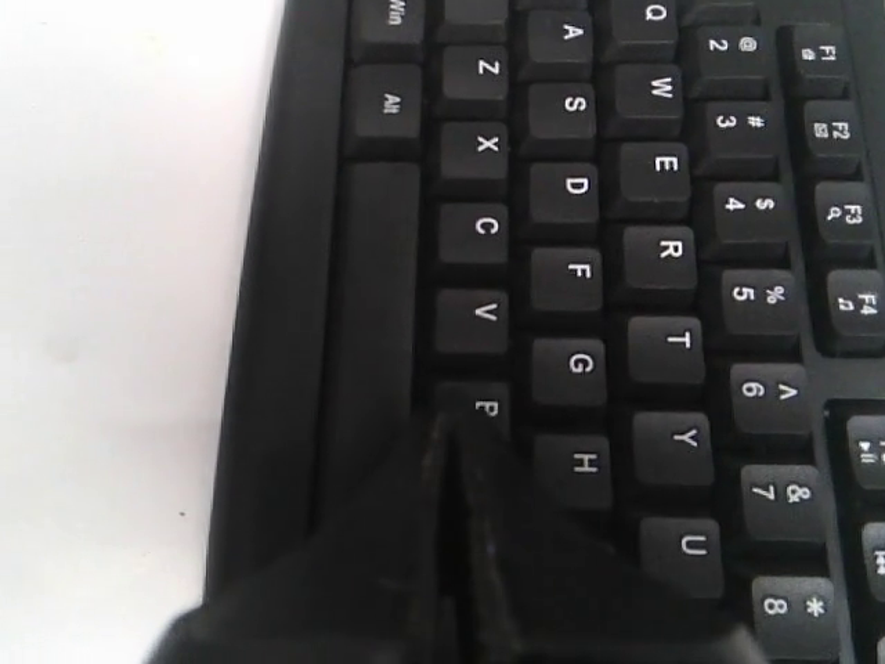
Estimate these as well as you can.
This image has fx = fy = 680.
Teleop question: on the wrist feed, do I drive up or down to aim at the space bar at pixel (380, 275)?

Up.

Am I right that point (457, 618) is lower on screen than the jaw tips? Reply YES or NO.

YES.

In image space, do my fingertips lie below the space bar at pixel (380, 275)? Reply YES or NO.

YES.

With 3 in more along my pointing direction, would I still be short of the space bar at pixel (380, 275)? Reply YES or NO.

NO.

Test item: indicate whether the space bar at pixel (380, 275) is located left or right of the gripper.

Left.

